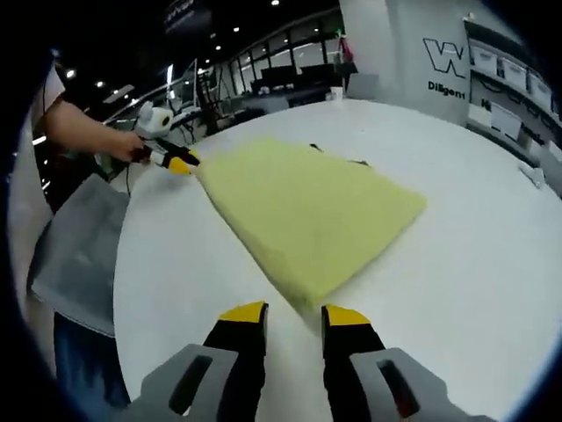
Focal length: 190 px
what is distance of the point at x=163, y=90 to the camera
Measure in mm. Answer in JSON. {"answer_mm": 3873}
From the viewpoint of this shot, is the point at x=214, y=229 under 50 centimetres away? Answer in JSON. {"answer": true}
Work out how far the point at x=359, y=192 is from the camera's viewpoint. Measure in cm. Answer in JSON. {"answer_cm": 22}
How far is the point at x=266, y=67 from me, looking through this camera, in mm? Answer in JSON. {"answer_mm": 4028}
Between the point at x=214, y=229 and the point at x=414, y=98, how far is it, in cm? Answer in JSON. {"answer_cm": 273}
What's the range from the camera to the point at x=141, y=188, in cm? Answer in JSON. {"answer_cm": 42}
